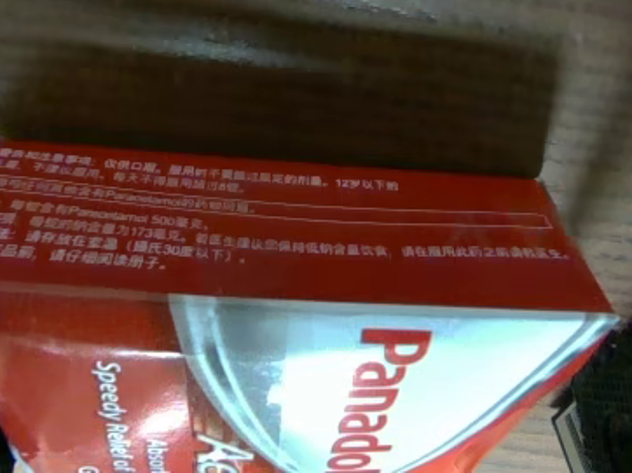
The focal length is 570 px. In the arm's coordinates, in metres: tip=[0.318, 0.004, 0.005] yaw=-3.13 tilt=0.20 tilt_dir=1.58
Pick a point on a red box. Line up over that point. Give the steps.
Red box: pixel (219, 315)
Where the gripper would land: (286, 281)
Error right in the image ≈ -0.008 m
Error up in the image ≈ 0.032 m (measured in the arm's xy plane; from this camera angle, the point appears below the landing spot)
Image right, in the arm's axes = (cos(yaw), sin(yaw)) = (cos(-3.13), sin(-3.13)) = (-1.000, -0.012)
Image up, in the arm's axes = (-sin(yaw), cos(yaw)) = (0.012, -1.000)
Move = error right × image right + error up × image up = -0.008 × (-1.000, -0.012) + 0.032 × (0.012, -1.000) = (0.008, -0.032) m
Target = tip + move = (0.318, 0.004) + (0.008, -0.032) = (0.326, -0.028) m
Distance to move = √(0.008² + (-0.032)²) = 0.033 m
Lined up already (within 0.02 m)? 0.033 ≥ 0.02, so no
